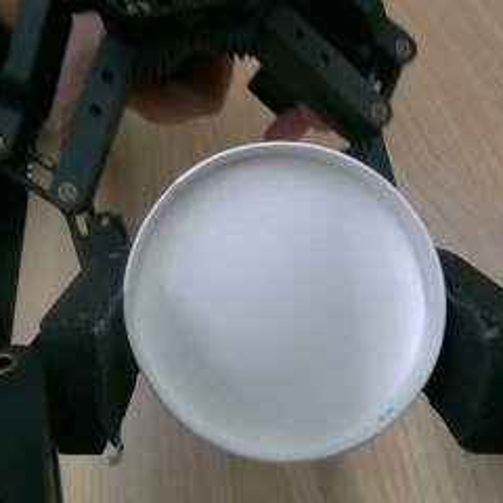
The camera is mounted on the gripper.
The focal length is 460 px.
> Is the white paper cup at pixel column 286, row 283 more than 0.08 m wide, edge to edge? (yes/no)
No.
